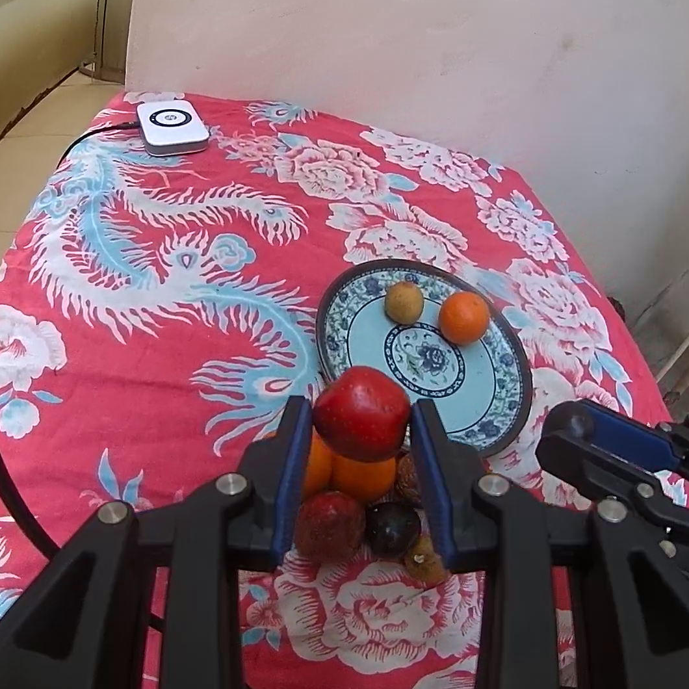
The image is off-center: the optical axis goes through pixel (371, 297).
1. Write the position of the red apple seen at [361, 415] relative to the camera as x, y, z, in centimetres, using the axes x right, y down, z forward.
(0.2, 3.1, 11.2)
